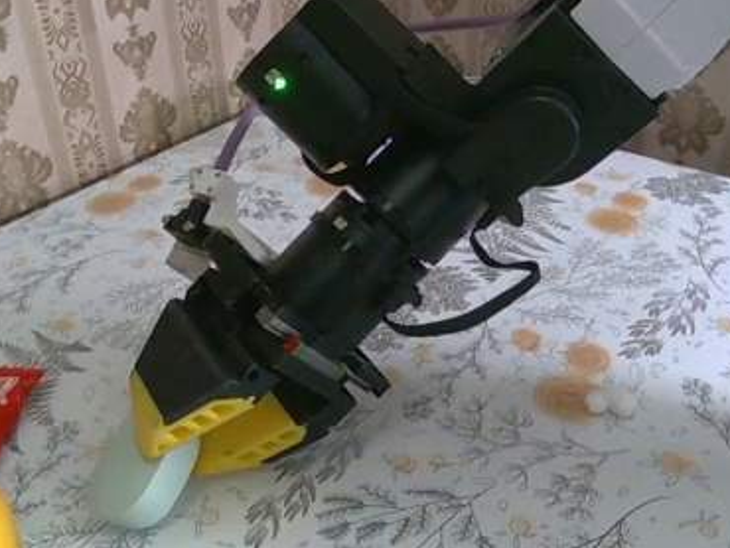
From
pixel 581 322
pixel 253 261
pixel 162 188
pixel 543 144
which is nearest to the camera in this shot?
pixel 543 144

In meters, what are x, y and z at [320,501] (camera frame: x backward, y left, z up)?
(-0.385, 0.022, -0.112)

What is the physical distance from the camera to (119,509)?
357 mm

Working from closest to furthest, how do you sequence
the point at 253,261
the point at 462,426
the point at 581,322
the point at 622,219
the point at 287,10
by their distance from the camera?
the point at 253,261
the point at 462,426
the point at 581,322
the point at 622,219
the point at 287,10

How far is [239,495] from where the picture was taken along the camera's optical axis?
38.8 centimetres

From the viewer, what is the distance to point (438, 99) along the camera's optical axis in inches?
12.54

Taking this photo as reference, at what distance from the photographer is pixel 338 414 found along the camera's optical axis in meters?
0.372

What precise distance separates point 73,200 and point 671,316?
48.0 cm

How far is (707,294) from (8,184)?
21.35 inches

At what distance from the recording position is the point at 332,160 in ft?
1.102

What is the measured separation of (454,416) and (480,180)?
16.9 cm

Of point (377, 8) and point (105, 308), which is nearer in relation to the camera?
point (377, 8)

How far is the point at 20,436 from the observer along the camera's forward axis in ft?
1.388

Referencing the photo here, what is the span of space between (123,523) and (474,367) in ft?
0.702

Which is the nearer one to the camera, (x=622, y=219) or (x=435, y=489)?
(x=435, y=489)

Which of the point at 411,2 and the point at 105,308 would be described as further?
the point at 411,2

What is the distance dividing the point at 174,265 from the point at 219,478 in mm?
114

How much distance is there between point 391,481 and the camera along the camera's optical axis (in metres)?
0.394

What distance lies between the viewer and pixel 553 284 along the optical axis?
536 mm

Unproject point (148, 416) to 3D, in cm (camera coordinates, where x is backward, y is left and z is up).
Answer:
(-34.1, 9.4, -6.2)

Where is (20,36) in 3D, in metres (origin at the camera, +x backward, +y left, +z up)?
(-0.594, 0.268, 0.185)

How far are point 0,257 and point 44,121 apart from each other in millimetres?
129

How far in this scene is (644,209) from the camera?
0.623 metres
